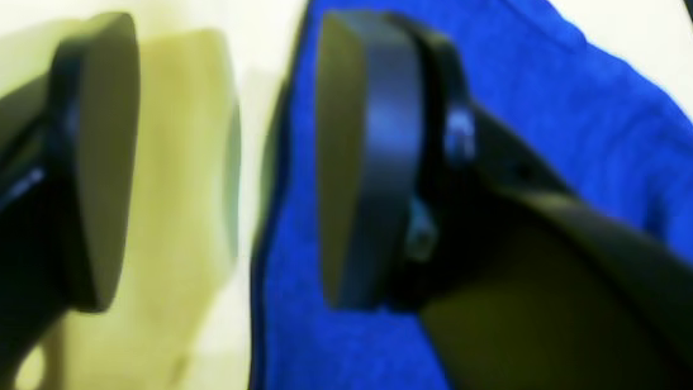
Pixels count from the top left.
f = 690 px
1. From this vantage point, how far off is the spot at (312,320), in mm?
160 mm, roughly.
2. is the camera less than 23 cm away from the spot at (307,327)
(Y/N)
Y
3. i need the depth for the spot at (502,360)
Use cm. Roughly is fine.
Close to 9 cm.
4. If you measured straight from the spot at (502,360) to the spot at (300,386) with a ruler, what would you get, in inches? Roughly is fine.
Close to 3 in.
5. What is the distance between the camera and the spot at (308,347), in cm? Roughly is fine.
About 16 cm.
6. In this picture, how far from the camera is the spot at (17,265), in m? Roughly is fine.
0.08 m, roughly.
